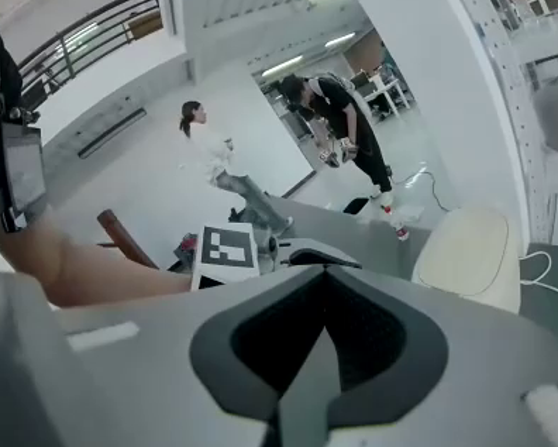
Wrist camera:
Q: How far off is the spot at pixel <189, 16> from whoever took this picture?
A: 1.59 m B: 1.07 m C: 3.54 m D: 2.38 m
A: A
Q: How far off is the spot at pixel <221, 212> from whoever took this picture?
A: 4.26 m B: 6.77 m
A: A
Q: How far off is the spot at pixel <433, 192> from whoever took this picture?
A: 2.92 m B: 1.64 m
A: B
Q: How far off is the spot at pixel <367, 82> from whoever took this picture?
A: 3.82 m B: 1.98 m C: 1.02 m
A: A
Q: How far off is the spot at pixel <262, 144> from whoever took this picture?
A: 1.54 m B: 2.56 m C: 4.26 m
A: C
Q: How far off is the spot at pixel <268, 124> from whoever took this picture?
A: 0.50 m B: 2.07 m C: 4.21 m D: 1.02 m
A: C
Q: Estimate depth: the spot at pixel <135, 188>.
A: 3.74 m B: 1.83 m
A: A
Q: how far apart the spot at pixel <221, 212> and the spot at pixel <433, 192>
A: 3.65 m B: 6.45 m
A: A
